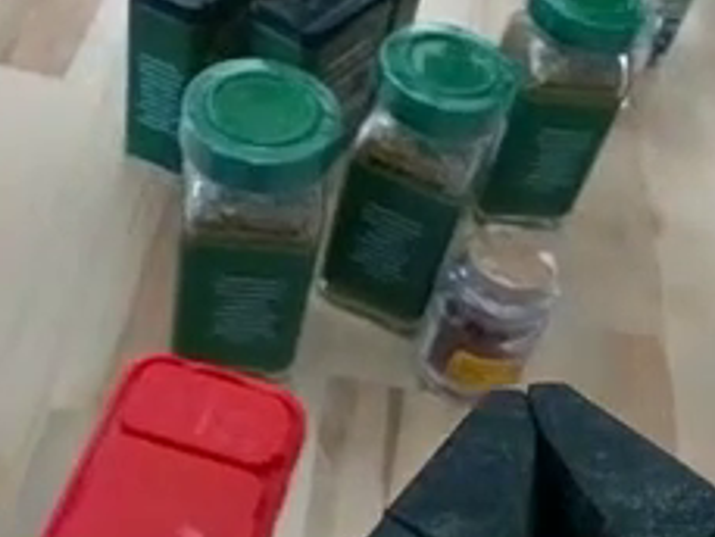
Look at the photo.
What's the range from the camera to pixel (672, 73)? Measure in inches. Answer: ~21.0in
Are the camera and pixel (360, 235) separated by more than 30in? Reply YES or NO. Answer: NO
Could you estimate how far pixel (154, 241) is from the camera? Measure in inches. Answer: ~15.4in
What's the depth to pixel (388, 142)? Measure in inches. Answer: ~12.8in
